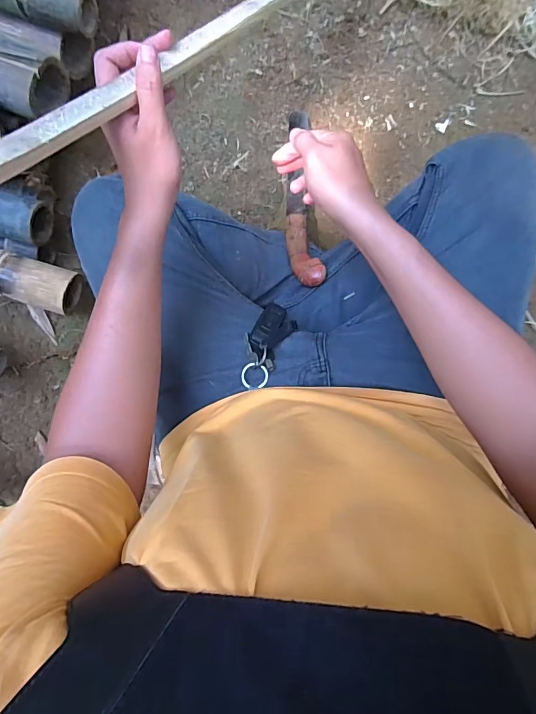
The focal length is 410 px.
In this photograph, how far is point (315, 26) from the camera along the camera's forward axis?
72.9 centimetres

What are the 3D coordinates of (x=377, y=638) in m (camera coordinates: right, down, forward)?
(0.046, 0.118, 0.178)

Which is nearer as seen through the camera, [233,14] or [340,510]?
[340,510]

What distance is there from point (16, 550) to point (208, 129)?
0.726 m

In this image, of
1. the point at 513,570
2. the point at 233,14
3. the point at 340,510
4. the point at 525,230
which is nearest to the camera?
the point at 513,570

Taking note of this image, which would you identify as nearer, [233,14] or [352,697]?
[352,697]

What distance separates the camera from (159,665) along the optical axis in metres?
0.185

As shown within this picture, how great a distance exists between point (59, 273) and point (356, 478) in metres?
0.597

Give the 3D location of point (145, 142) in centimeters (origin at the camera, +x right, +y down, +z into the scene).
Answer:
(-10.6, -18.7, 35.1)

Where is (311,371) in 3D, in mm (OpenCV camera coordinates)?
(52, 16, 491)

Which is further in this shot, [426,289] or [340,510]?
[426,289]

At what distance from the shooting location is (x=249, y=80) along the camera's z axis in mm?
738

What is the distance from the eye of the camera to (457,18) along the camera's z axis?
0.711 meters

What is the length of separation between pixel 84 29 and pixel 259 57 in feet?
1.035

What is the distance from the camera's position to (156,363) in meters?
0.419

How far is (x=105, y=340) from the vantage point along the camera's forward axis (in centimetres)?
38.1

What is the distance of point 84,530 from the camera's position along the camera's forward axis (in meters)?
0.296

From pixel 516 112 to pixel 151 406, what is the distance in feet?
2.667

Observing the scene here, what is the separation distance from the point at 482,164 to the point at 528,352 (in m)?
0.278

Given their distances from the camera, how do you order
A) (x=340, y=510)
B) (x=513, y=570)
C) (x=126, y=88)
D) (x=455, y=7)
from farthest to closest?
1. (x=455, y=7)
2. (x=126, y=88)
3. (x=340, y=510)
4. (x=513, y=570)

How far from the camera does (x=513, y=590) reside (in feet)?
0.627

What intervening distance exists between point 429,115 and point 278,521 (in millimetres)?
778

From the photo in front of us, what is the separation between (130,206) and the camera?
37.8 cm
